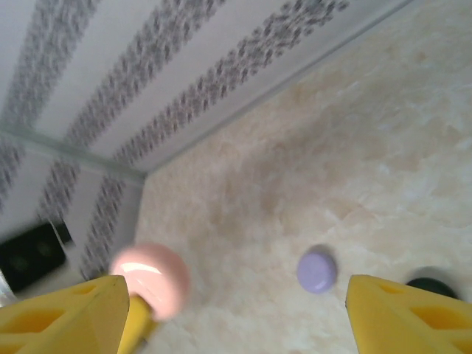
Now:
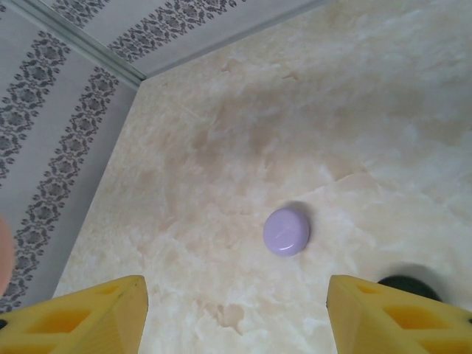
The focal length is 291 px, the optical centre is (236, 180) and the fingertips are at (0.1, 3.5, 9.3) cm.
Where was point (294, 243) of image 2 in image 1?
[326, 279]
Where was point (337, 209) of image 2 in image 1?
[350, 241]
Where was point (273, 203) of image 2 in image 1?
[297, 251]
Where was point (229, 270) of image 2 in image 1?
[278, 321]
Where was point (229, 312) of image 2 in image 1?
out of view
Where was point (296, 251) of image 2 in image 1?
[330, 286]
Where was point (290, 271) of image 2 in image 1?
[330, 304]
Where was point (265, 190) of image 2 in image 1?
[286, 243]
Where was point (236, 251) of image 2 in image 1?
[278, 302]
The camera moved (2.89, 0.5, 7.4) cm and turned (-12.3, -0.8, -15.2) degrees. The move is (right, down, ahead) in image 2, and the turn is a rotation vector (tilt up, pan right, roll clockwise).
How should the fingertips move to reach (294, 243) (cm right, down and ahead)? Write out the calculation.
Same point in image 1: (326, 279)
Lens distortion: small
Corrected for the turn = (326, 279) rotated by (12.3, 0.8, 15.2) degrees = (306, 233)
Disparity in x = 306 − 294 = 12 px
Pixels from centre = 306 − 236 = 70 px
Depth = (focal length × move right − pixels from centre × move ahead) / disparity = (291 × 2.89 − 70 × 7.4) / 12 = (840.99 − 518) / 12 = 322.99 / 12 = 26.9 cm
Right of the camera = (x − centre x) × depth / focal length = (294 − 236) × 26.9 / 291 = 5.4 cm
Down from the camera = (y − centre y) × depth / focal length = (243 − 180) × 26.9 / 291 = 5.8 cm
From the fingertips = (right, down, depth) − fingertips = (5.4, 5.8, 26.9) − (0.1, 3.5, 9.3) = (5.3, 2.3, 17.6) cm
Between the fingers? no
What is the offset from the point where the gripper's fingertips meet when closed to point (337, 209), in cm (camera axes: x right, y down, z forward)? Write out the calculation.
Same point in image 1: (350, 241)
Lens distortion: small
Corrected for the turn = (350, 241) rotated by (12.3, 0.8, 15.2) degrees = (340, 206)
Disparity in x = 340 − 337 = 3 px, too small to triangulate
Depth ≈ 27.9 cm
Right of the camera = (x − centre x) × depth / focal length = (337 − 236) × 27.9 / 291 = 9.7 cm
Down from the camera = (y − centre y) × depth / focal length = (209 − 180) × 27.9 / 291 = 2.8 cm
From the fingertips = (right, down, depth) − fingertips = (9.7, 2.8, 27.9) − (0.1, 3.5, 9.3) = (9.6, -0.7, 18.6) cm
Between the fingers? no
